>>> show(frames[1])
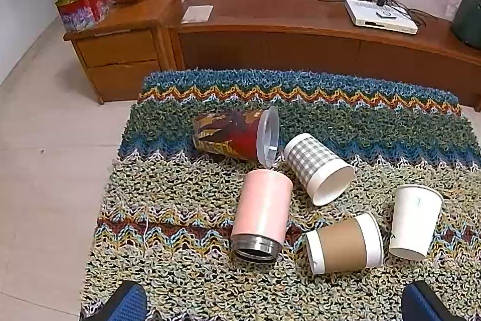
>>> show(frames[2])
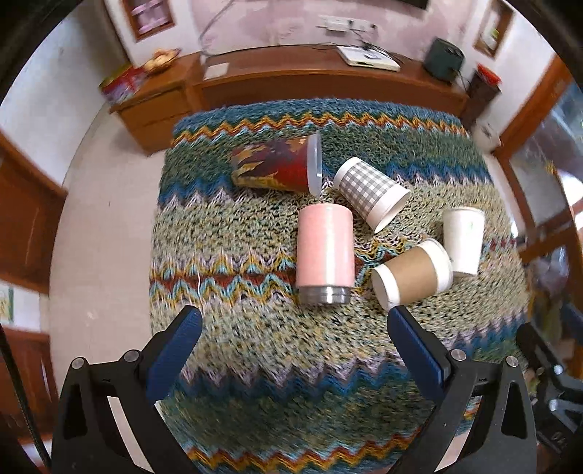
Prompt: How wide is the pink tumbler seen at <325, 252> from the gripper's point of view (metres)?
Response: It's about 0.062 m across.

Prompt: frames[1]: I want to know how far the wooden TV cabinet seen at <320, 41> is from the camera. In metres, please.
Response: Looks like 1.255 m.

